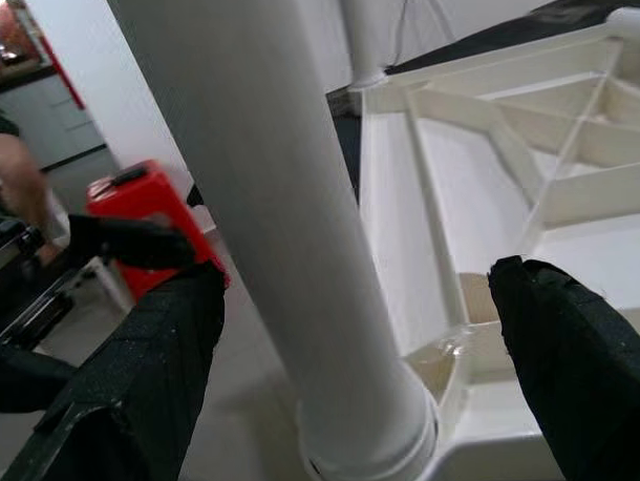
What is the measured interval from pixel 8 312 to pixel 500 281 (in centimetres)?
21.8

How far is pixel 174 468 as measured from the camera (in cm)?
6.9

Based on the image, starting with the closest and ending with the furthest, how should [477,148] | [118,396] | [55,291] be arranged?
[118,396] < [55,291] < [477,148]

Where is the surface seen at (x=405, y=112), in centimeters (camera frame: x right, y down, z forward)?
(10.1, -15.1, 49.4)

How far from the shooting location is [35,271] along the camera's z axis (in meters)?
0.214

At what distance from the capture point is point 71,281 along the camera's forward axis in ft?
0.723

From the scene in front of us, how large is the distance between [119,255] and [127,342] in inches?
6.96

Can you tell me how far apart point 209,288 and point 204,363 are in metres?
0.016

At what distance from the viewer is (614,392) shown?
6.2cm

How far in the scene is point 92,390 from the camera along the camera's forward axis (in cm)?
6.2

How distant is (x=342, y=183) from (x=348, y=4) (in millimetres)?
489

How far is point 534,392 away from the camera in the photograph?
0.272 feet

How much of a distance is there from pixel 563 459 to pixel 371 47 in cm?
54.3

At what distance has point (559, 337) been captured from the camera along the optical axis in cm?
7.5

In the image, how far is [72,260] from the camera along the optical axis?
225 mm

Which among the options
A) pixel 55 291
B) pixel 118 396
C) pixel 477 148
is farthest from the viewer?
pixel 477 148

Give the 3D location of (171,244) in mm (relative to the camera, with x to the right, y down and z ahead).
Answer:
(-74, 2, 211)

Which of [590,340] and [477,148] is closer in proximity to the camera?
[590,340]

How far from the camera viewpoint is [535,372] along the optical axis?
0.269 feet

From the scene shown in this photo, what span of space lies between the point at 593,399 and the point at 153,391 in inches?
2.72

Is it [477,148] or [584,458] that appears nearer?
[584,458]

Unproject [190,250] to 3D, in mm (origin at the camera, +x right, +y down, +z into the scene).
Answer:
(-66, 5, 214)
